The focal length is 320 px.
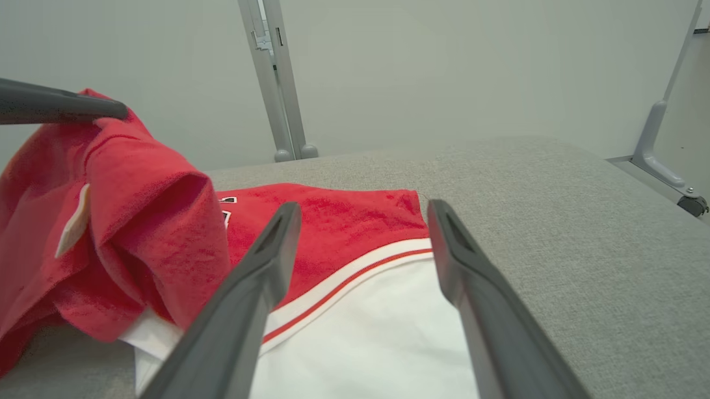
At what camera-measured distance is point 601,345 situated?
193mm

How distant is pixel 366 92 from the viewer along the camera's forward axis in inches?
28.30

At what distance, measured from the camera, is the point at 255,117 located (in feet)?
2.342

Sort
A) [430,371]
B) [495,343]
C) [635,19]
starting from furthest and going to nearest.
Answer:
[635,19], [430,371], [495,343]

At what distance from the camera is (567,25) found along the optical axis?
684 mm

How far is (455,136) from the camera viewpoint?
806 mm

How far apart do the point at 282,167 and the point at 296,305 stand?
22.3cm

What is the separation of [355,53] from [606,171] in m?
0.509

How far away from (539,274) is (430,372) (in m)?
0.114

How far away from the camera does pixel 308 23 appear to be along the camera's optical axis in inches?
24.71

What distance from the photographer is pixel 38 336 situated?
22.8 centimetres

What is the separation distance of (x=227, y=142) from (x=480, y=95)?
0.612 meters

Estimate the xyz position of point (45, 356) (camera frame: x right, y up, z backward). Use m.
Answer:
(-0.213, -0.109, -0.212)

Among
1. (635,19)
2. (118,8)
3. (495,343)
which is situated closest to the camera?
(495,343)

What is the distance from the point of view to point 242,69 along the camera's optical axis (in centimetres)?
65.6

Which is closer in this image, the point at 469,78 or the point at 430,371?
the point at 430,371

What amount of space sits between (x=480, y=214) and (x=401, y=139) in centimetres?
51.7

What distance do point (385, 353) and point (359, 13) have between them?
63.9 centimetres

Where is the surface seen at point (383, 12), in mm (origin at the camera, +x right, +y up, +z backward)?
(58, 384, -633)

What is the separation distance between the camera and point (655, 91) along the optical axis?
0.803m

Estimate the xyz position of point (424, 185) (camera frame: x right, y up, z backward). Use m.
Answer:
(0.075, 0.015, -0.348)

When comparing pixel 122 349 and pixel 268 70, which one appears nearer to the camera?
pixel 122 349
